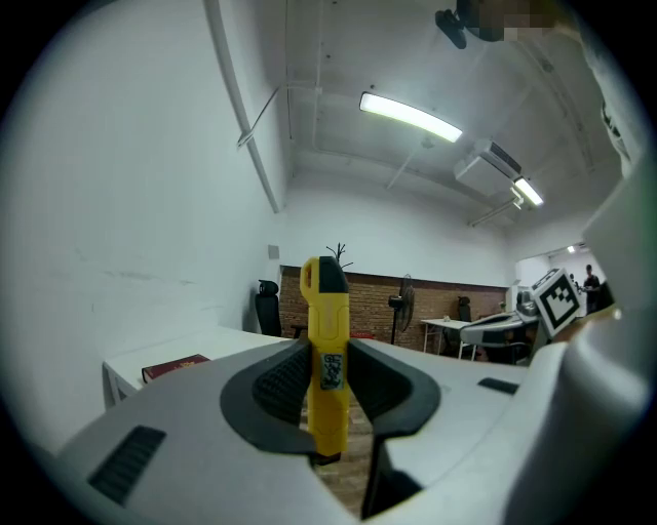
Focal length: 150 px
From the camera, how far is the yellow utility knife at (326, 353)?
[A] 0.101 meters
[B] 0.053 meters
A
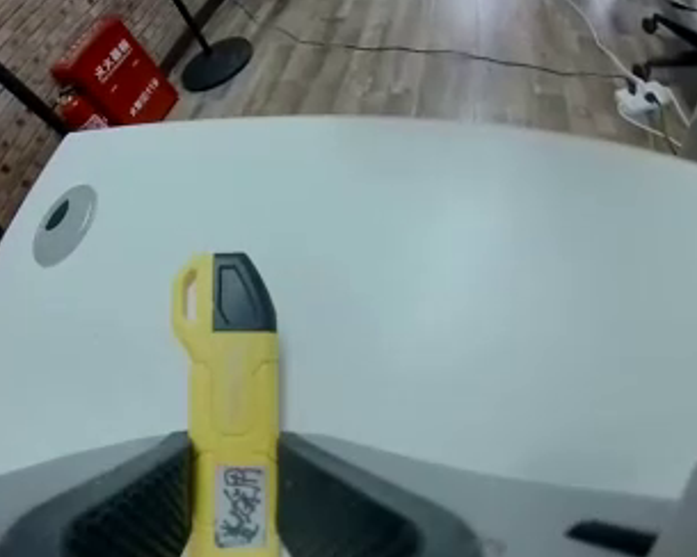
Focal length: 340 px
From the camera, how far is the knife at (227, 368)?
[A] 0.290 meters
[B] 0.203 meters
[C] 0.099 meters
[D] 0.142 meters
C
